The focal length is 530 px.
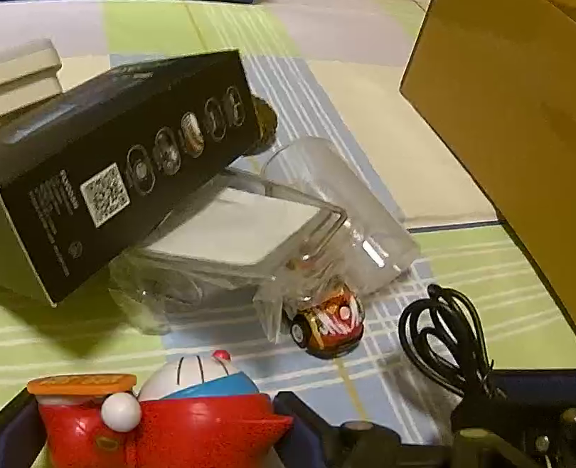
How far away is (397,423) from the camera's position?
0.20 metres

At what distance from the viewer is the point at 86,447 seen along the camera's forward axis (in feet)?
0.41

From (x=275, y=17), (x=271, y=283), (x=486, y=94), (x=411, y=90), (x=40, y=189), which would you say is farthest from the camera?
(x=275, y=17)

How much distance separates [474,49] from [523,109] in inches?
2.18

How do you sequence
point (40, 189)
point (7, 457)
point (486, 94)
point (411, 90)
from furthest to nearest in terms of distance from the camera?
1. point (411, 90)
2. point (486, 94)
3. point (40, 189)
4. point (7, 457)

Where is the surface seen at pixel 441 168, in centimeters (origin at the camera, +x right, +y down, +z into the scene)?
(10.3, -4.3, 34.3)

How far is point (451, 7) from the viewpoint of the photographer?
0.33 meters

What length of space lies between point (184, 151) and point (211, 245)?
0.04m

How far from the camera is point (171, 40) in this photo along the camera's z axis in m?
0.36

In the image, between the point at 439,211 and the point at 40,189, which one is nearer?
the point at 40,189

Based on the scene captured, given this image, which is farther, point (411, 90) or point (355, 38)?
point (355, 38)

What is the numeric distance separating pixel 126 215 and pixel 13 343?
6.8cm

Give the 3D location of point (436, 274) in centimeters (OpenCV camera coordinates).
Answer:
(7.8, 2.0, 27.1)

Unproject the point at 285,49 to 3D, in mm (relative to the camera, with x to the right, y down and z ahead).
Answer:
(3, -142, 396)

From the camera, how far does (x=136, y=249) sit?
18.0 centimetres

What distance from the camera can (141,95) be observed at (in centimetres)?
18.2

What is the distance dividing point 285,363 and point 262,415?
0.08 meters

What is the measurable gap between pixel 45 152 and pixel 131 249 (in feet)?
0.16

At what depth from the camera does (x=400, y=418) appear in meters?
0.21

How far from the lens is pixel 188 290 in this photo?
18.1cm

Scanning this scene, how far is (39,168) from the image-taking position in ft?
0.47

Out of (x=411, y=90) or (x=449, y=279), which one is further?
(x=411, y=90)

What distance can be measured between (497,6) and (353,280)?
200 millimetres
